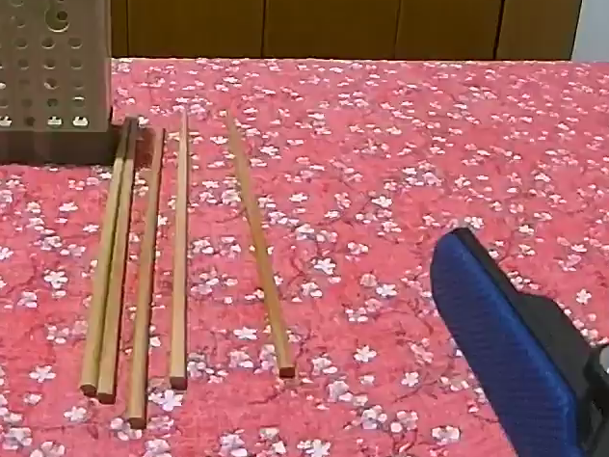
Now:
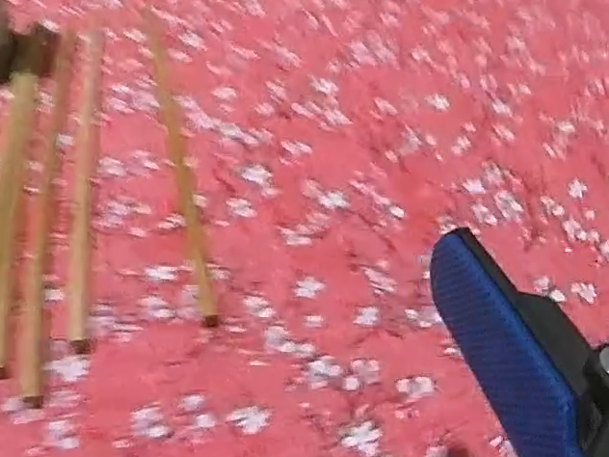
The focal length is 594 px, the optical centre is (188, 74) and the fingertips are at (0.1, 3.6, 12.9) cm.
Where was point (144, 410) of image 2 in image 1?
[230, 436]
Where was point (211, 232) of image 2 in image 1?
[286, 306]
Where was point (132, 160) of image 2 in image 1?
[220, 243]
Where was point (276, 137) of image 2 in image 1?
[340, 237]
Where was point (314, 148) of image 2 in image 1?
[371, 249]
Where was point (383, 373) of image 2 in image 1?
[421, 422]
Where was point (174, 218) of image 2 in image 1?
[256, 292]
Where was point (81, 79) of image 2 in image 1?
[174, 171]
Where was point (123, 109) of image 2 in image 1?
[212, 201]
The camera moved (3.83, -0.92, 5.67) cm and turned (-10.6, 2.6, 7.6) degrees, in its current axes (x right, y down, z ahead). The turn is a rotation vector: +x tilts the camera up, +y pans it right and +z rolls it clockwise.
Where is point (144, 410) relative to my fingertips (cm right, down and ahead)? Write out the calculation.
Match in image 1: (230, 436)
Lens distortion: too large to triangulate
Estimated depth ≈ 17.6 cm
Right of the camera ≈ -1.5 cm
Down from the camera ≈ 11.3 cm
From the fingertips = (right, down, depth) - fingertips = (-1.5, 11.3, 17.6) - (0.1, 3.6, 12.9) = (-1.6, 7.7, 4.7) cm
If I closed now, would that point be between the fingertips? no
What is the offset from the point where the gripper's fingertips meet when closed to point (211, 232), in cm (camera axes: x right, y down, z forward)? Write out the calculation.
Match in image 1: (286, 306)
Lens distortion: too large to triangulate
Estimated depth ≈ 24.1 cm
Right of the camera ≈ 1.0 cm
Down from the camera ≈ 6.6 cm
From the fingertips = (right, down, depth) - fingertips = (1.0, 6.6, 24.1) - (0.1, 3.6, 12.9) = (0.9, 3.0, 11.2) cm
If I closed now, would that point be between the fingertips? no
